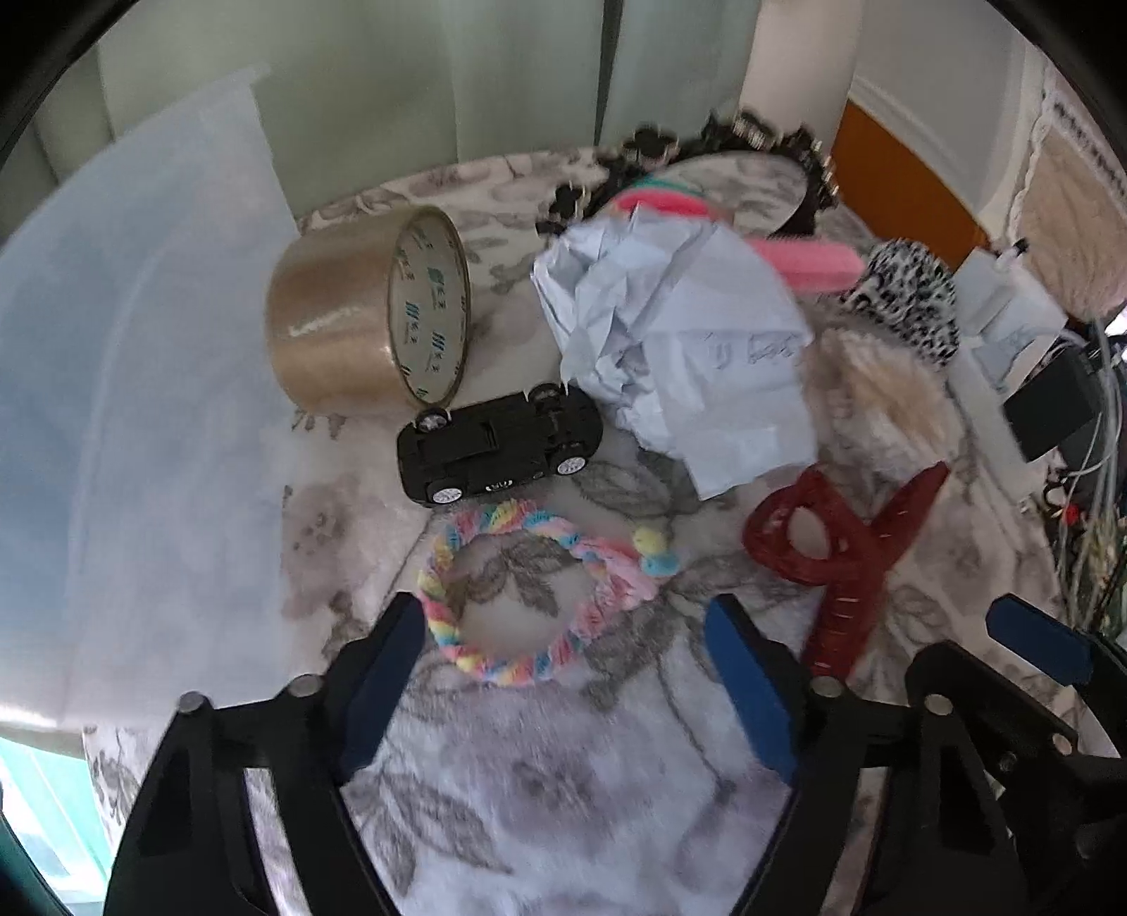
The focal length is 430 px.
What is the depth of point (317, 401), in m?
0.150
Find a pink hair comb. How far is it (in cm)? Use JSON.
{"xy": [811, 261], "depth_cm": 14.2}
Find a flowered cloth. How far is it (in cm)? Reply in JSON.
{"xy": [564, 811], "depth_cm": 11.1}
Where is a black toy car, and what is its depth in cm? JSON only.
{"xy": [494, 448], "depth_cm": 14.1}
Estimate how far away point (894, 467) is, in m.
0.151
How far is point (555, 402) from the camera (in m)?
0.145
